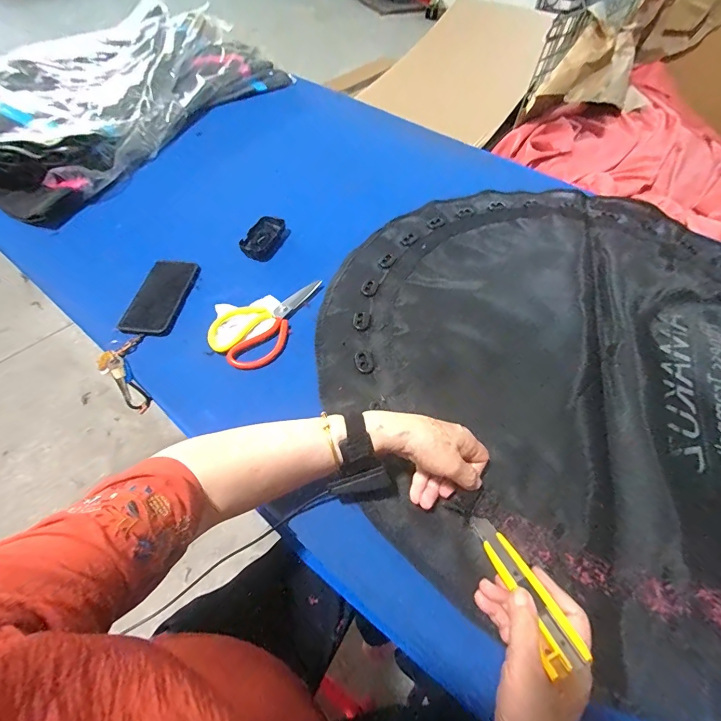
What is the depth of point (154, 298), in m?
0.622
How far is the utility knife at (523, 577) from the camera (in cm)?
37.4
